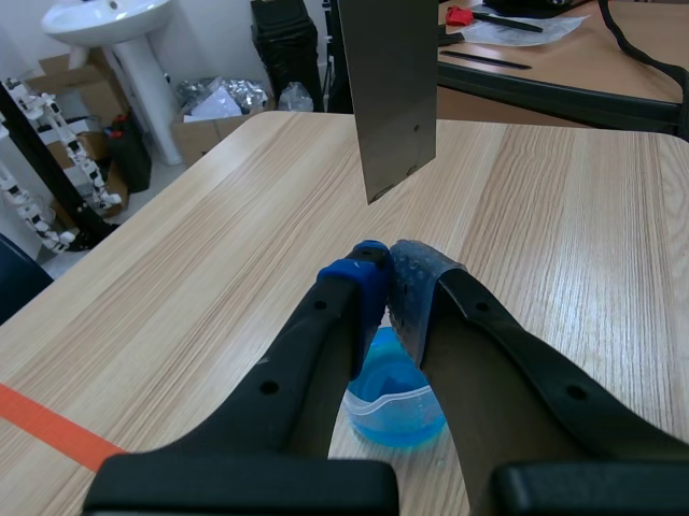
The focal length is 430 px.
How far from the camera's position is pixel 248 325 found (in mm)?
369

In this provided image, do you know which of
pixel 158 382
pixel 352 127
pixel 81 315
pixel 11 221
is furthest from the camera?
pixel 11 221

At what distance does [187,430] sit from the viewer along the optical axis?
304 mm

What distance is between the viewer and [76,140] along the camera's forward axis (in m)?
1.73

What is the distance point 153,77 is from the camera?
2.12 m

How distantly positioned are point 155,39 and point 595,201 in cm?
242.1

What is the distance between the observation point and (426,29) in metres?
0.16

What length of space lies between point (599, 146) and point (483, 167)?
0.14m

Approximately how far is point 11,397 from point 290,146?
42.6cm

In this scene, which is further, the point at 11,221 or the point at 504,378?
the point at 11,221

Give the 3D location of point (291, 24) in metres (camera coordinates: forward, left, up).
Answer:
(2.102, 0.286, 1.211)

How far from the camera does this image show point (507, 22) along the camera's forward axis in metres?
0.81

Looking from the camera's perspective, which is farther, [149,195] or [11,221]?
[149,195]

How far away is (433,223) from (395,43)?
29.5 centimetres

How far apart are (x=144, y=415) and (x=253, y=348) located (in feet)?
0.31

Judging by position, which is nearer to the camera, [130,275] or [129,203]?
[130,275]

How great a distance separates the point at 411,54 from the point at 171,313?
1.068 feet

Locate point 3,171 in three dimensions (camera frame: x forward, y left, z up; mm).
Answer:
(1483, 1220, 334)

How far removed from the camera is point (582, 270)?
36.1cm

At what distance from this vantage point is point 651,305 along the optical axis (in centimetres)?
32.5

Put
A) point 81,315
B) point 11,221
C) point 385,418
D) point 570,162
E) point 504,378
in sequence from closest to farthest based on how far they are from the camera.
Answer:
point 504,378 → point 385,418 → point 81,315 → point 570,162 → point 11,221

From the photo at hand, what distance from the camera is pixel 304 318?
0.09 metres

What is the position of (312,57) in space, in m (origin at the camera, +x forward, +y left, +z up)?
(2.208, 0.187, 1.094)
